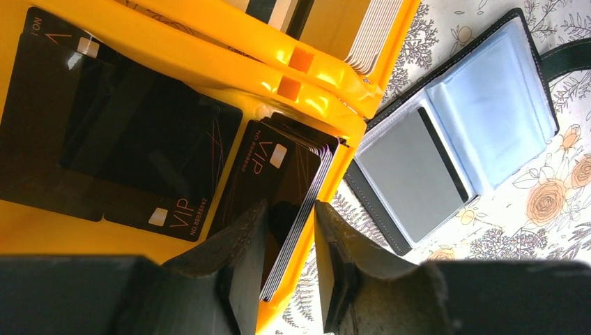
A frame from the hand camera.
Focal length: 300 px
| point (327, 105) distance from lens | 11.6 centimeters |
| measured depth of point (276, 165) | 14.5 centimeters |
| depth of the yellow bin @ (210, 56) | 10.0 centimeters |
| depth reading for point (347, 156) | 13.7 centimeters |
| point (212, 80)/point (100, 112) closer to camera | point (212, 80) |
